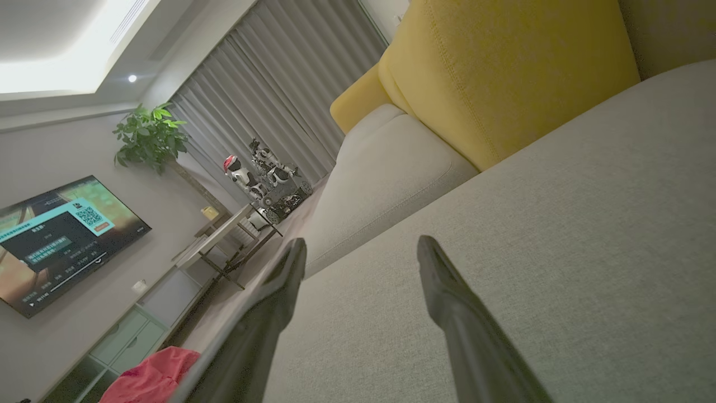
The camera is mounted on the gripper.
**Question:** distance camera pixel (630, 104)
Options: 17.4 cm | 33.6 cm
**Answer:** 33.6 cm

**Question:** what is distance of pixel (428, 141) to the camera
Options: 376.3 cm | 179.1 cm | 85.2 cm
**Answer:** 85.2 cm

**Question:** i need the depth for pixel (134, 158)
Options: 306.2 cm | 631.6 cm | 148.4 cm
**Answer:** 306.2 cm

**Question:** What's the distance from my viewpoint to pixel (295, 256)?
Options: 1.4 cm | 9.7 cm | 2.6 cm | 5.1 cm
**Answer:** 9.7 cm

